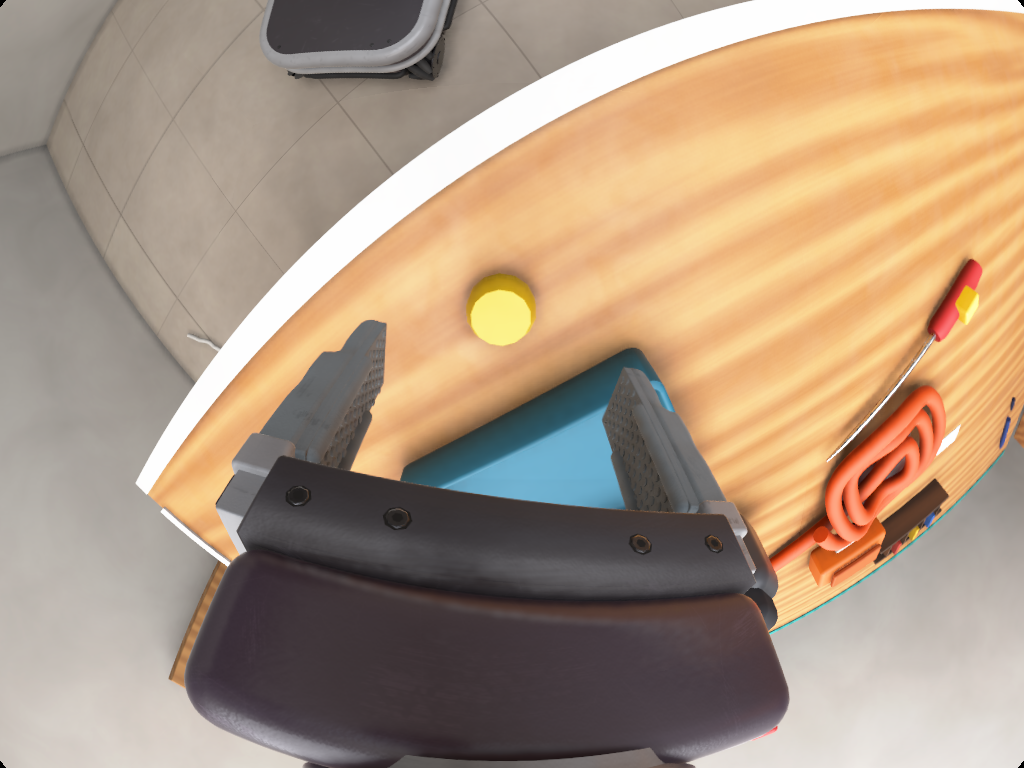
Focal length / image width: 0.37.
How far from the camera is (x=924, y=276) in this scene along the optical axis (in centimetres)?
21.3

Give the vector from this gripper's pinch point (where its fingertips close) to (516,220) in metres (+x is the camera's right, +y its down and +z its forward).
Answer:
(0.007, -0.093, 0.061)

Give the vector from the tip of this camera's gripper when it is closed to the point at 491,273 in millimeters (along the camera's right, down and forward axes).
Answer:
(-9, -65, 78)

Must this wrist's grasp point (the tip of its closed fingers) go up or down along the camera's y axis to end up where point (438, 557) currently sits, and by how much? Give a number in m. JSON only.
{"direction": "down", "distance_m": 0.030}

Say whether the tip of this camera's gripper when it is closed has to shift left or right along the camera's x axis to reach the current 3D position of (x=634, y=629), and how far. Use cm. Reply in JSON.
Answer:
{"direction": "right", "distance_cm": 2.3}

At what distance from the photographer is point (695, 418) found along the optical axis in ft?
0.970

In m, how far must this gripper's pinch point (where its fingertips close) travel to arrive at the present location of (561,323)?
0.110

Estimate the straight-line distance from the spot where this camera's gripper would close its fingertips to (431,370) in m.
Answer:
0.127

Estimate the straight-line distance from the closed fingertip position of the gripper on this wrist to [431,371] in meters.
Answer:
0.127

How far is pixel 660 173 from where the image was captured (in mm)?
196

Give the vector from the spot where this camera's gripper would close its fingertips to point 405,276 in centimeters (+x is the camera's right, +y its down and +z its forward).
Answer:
(-6.4, -6.5, 7.8)

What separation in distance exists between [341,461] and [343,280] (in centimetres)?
16.6

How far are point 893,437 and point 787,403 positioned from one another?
0.173m

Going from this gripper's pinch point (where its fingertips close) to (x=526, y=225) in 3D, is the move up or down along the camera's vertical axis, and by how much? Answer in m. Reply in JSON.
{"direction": "up", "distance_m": 0.091}

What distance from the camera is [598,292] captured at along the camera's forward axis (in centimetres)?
23.9

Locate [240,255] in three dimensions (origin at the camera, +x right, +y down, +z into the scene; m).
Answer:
(-0.841, -0.398, 0.933)

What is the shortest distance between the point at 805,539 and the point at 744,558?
52.6 cm

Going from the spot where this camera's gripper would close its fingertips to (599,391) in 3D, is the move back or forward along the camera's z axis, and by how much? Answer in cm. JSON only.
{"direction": "forward", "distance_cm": 8.5}

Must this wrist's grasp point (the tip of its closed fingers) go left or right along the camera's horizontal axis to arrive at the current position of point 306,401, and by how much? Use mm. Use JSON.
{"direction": "left", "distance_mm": 49}

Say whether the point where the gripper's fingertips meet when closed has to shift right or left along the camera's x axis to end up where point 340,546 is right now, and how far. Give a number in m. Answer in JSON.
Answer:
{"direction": "left", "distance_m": 0.022}
